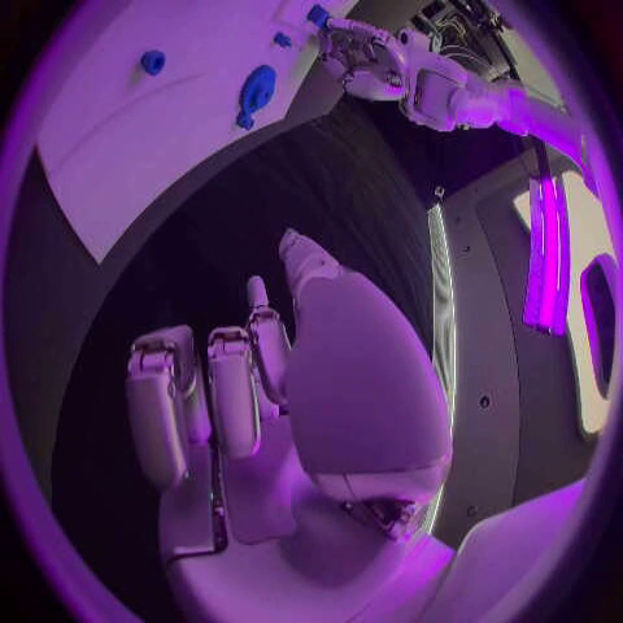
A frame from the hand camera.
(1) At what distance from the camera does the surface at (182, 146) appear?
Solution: 12.9 centimetres.
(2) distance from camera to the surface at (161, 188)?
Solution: 14.2 centimetres.
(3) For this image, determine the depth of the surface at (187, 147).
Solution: 13.8 centimetres.
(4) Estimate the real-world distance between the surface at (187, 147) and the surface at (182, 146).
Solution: 1.0 centimetres.
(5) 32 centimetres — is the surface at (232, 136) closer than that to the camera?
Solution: Yes.
